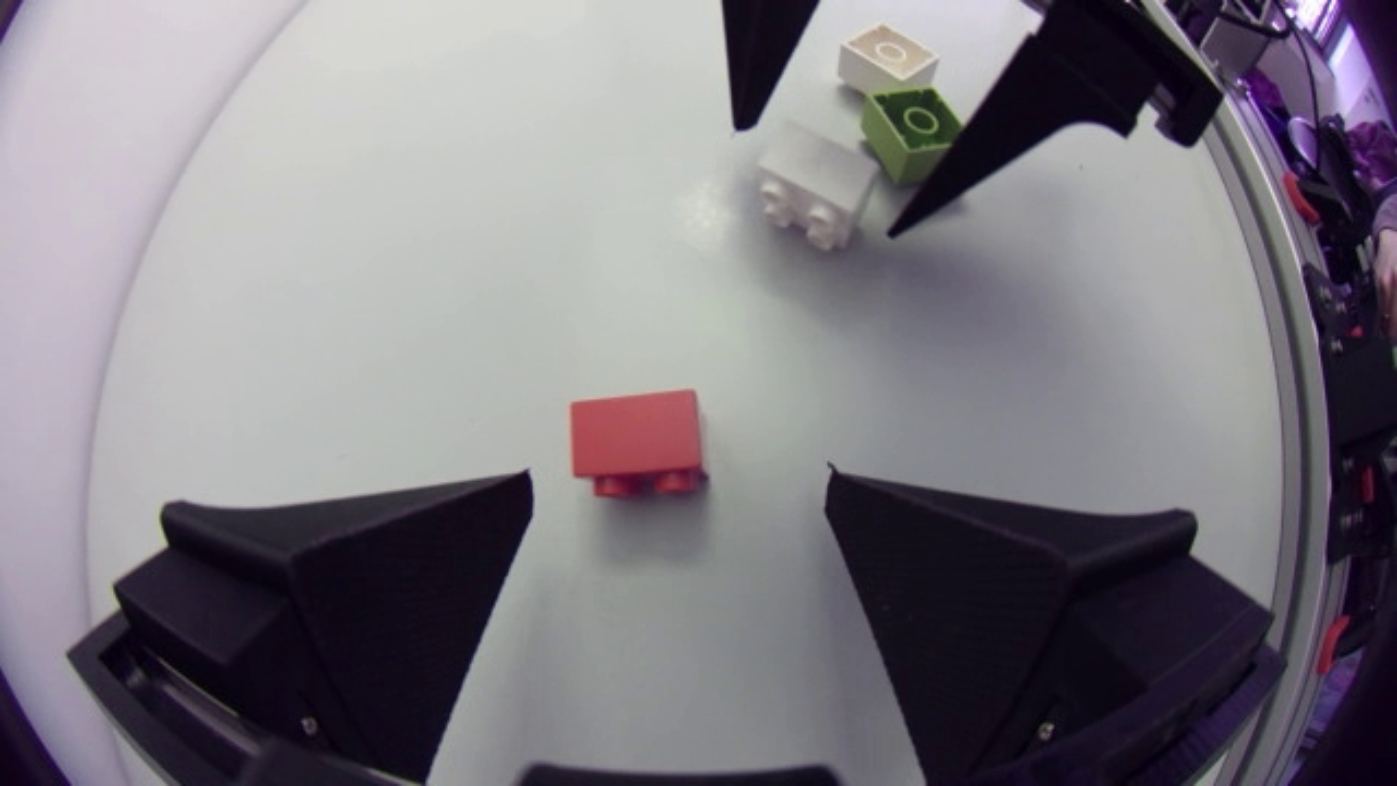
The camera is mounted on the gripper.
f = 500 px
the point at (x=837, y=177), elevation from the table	3 cm
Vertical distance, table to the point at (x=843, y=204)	3 cm
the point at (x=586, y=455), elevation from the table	3 cm
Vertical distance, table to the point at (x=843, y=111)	0 cm
